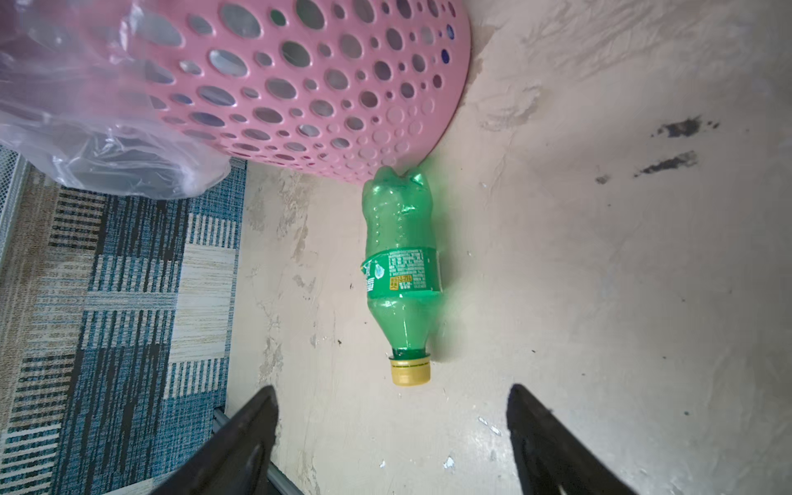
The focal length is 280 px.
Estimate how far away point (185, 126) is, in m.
0.16
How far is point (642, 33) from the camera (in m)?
0.16
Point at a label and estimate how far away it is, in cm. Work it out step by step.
Location: (400, 270)
Endpoints: (365, 275), (438, 268)
Size in pixels = sqrt((438 - 365)**2 + (275 - 268)**2) = 73 px
Physical size ~ 5.7 cm
Depth = focal length * physical size / size in pixels = 280 * 5.7 / 73 = 21.9 cm
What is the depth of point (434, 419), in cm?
23.2
